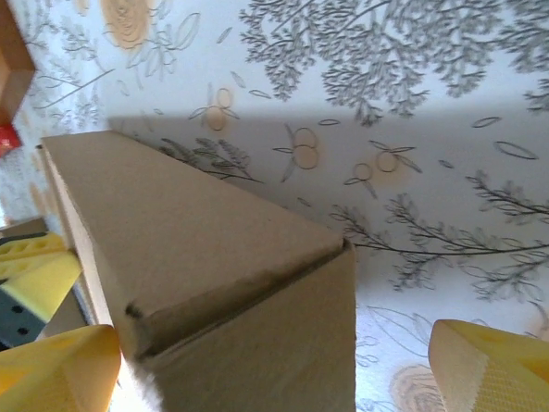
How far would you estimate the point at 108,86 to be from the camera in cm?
20.3

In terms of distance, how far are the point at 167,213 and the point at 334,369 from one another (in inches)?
2.43

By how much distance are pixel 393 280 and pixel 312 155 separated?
0.05m

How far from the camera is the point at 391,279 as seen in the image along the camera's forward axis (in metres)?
0.12

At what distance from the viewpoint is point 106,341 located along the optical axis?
0.09 meters

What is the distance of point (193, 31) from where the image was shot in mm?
145

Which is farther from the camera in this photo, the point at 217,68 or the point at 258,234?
the point at 217,68

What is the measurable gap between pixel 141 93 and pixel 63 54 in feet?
0.29

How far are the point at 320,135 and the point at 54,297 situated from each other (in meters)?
0.19

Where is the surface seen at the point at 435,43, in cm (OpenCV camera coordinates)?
(4.1, -4.1, 9.1)

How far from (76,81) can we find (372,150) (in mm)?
205

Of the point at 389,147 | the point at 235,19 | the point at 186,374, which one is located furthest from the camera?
the point at 235,19

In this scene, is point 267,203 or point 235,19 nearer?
point 267,203

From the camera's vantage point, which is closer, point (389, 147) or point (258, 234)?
point (258, 234)

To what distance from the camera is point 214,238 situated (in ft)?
0.28

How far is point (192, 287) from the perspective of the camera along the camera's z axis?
0.220 ft

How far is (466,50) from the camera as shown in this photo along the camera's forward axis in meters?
0.09

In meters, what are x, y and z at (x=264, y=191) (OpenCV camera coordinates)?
(-0.004, -0.006, 0.150)

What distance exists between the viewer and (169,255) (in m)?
0.08

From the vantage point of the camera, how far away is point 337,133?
0.12 meters

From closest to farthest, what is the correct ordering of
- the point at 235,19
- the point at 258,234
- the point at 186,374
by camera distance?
the point at 186,374 < the point at 258,234 < the point at 235,19

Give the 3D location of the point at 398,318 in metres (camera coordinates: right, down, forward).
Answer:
(0.043, 0.039, 0.127)

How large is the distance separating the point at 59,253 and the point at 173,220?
0.17 m
